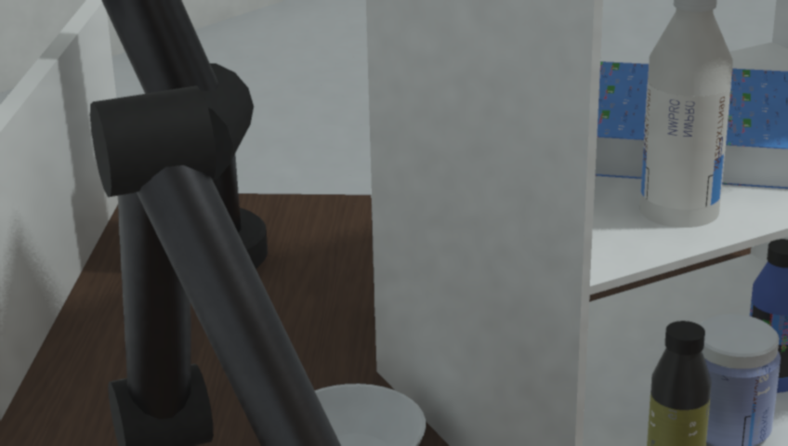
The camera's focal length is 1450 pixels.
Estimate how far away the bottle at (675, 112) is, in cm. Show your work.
Real span ≈ 5.8 cm
Endpoints: (646, 110), (728, 116)
Span in pixels = √((728 − 646)² + (116 − 110)²) = 82 px
Depth = focal length × real span / span in pixels = 1450 × 5.8 / 82 = 102.6 cm
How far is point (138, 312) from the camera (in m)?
0.99
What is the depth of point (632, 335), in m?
1.39
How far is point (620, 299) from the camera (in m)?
1.45
